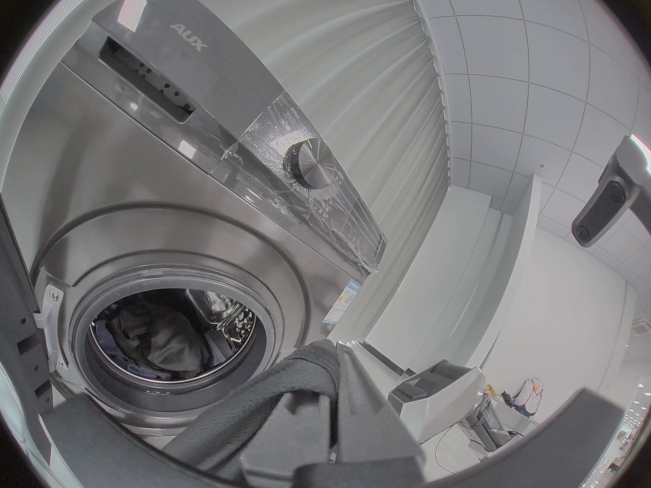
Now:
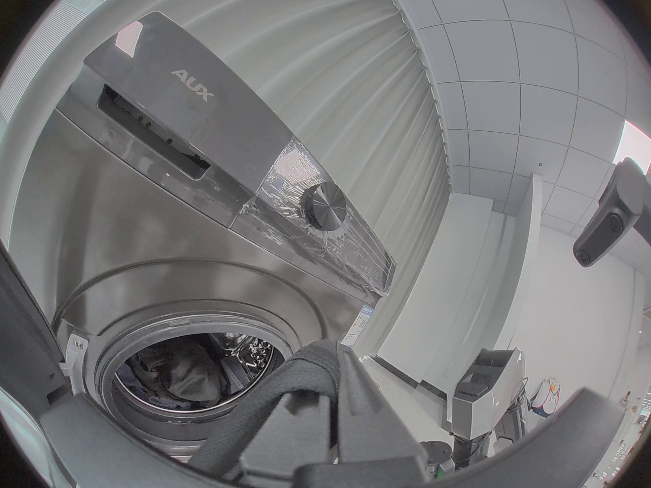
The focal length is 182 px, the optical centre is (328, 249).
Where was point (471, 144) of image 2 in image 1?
[474, 138]
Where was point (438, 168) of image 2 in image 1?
[439, 159]
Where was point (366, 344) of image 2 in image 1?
[355, 329]
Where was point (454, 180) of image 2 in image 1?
[454, 173]
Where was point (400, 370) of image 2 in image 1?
[387, 357]
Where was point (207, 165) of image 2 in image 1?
[194, 109]
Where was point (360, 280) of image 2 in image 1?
[348, 251]
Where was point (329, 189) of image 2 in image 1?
[317, 145]
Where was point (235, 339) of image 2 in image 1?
[220, 313]
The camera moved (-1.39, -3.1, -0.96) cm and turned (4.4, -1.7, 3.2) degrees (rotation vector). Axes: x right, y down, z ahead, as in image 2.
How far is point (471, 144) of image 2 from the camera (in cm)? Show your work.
Match in image 1: (474, 138)
Lens distortion: too large to triangulate
Depth by eye ≈ 162.0 cm
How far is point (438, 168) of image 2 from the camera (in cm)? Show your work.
Match in image 1: (439, 159)
Lens distortion: too large to triangulate
Depth by eye ≈ 193.7 cm
